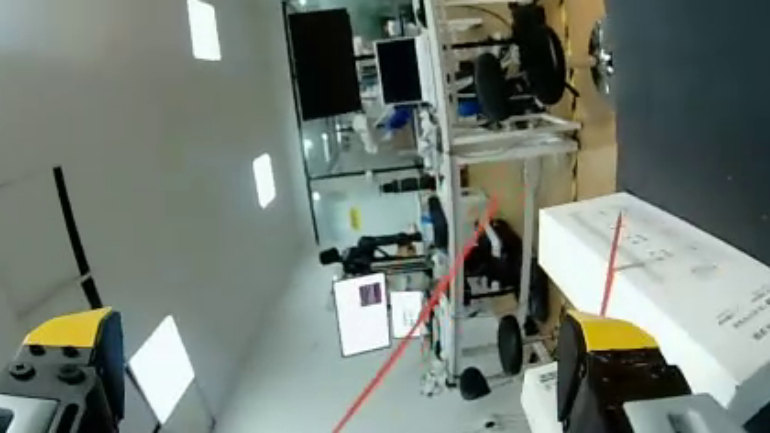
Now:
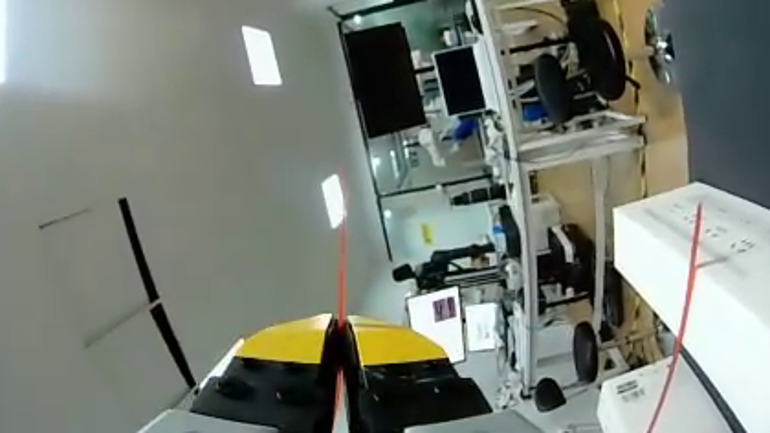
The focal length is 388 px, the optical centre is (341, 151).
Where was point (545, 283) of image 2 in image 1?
[471, 275]
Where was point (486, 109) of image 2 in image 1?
[422, 101]
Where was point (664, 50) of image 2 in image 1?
[606, 62]
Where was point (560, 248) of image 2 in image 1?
[487, 242]
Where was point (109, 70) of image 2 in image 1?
[52, 34]
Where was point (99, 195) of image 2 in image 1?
[36, 162]
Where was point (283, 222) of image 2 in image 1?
[213, 199]
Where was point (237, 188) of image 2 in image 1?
[169, 161]
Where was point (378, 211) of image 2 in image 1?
[307, 194]
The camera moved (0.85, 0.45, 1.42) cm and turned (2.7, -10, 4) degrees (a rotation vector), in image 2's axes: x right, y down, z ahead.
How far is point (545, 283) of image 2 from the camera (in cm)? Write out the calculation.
In image 1: (471, 275)
Lens distortion: too large to triangulate
Depth by eye: about 278.9 cm
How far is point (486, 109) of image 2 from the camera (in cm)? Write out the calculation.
In image 1: (422, 101)
Lens distortion: too large to triangulate
Depth by eye: about 195.9 cm
